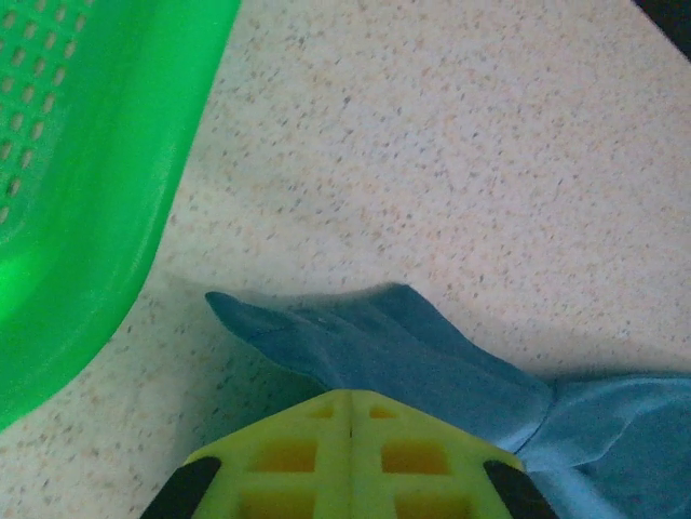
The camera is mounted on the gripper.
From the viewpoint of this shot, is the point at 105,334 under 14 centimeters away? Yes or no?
Yes

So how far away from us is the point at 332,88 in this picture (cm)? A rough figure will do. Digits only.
22

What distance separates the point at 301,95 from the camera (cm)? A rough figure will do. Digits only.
21

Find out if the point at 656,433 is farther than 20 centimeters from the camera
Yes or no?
Yes

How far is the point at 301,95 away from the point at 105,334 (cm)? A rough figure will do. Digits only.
16

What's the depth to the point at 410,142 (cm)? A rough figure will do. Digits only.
24

